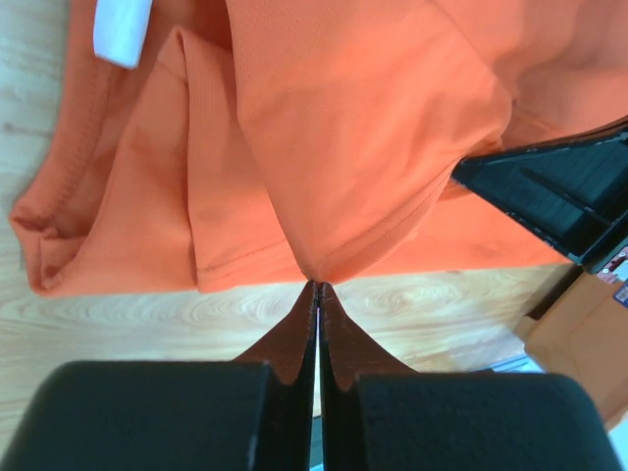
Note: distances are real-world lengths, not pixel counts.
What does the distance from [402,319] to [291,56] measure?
0.287 m

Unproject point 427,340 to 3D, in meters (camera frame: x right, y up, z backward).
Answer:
(0.122, -0.117, -0.435)

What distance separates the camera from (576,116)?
0.289 metres

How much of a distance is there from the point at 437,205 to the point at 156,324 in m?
0.194

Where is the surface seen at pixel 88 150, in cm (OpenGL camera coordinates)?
(-8.3, 3.1, -13.5)

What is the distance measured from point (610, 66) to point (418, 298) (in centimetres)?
23.2

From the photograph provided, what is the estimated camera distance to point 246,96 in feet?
0.419

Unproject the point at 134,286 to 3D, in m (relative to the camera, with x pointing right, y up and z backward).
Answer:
(-0.081, -0.021, -0.165)

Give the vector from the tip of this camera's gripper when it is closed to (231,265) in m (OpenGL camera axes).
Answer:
(-0.043, 0.007, -0.041)

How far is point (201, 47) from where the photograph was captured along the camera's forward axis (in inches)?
4.93

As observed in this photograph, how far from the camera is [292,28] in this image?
0.127 metres

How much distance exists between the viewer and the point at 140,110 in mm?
127

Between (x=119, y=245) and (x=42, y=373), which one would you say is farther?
(x=42, y=373)

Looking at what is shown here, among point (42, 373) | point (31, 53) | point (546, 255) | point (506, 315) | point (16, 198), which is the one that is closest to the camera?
point (31, 53)

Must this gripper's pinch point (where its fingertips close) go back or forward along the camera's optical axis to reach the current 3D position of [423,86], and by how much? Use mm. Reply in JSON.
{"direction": "forward", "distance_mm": 26}

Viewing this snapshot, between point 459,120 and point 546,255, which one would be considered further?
point 546,255

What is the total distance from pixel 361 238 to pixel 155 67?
10.0 cm

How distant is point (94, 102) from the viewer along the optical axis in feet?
0.417

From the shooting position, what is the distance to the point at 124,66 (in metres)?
0.120

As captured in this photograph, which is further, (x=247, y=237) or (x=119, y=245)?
(x=247, y=237)

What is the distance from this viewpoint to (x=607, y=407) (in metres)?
0.484

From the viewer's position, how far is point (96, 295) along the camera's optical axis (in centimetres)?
17.7

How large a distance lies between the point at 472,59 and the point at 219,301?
0.185 metres

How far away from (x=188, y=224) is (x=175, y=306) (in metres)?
0.063

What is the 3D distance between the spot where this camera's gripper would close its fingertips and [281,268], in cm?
7.0

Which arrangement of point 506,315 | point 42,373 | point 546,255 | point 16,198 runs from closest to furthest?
1. point 16,198
2. point 42,373
3. point 546,255
4. point 506,315

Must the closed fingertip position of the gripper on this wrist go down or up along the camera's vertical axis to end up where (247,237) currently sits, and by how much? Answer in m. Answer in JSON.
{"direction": "up", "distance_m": 0.021}
